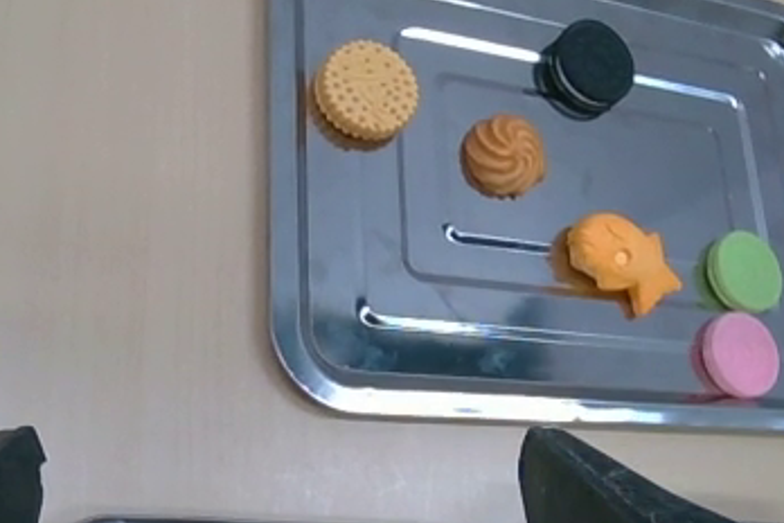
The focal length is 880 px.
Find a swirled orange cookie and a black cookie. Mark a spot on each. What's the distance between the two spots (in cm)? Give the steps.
Swirled orange cookie: at (505, 152), depth ≈ 41.4 cm
Black cookie: at (582, 64), depth ≈ 44.9 cm
Difference in the image plane ≈ 7.1 cm
Depth difference = 44.9 - 41.4 = 3.5 cm
Straight-line distance = sqrt(difference in the image plane^2 + depth difference^2) = sqrt(7.1^2 + 3.5^2) = 7.9 cm
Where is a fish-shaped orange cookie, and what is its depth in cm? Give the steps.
Position in the image: (622, 260)
Opposite edges: (573, 224), (670, 294)
Size in the image = sqrt((670 - 573)^2 + (294 - 224)^2) = 120 px
Actual size ≈ 6.1 cm
Depth = focal length * actual size / size in the image = 880 * 6.1 / 120 = 44.7 cm
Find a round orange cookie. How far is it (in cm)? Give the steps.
Position in the image: (366, 91)
Opposite edges: (328, 54), (403, 129)
Size in the image = sqrt((403 - 328)^2 + (129 - 54)^2) = 106 px
Actual size ≈ 4.8 cm
Depth = focal length * actual size / size in the image = 880 * 4.8 / 106 = 39.8 cm
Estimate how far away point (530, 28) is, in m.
0.460
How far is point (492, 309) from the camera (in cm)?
40.6
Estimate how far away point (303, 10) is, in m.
0.412
